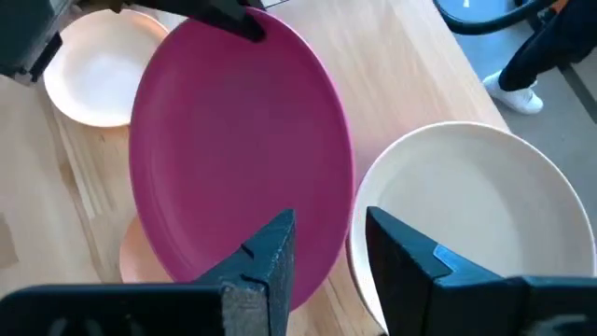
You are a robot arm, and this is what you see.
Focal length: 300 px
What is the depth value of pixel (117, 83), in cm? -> I'd estimate 44.7 centimetres.
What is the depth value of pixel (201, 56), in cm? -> I'd estimate 20.5 centimetres.
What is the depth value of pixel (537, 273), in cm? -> I'd estimate 26.1 centimetres.
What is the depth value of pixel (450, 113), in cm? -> I'd estimate 31.1 centimetres.
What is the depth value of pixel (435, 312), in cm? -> I'd estimate 6.0 centimetres.
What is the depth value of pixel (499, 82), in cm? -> I'd estimate 135.2 centimetres.
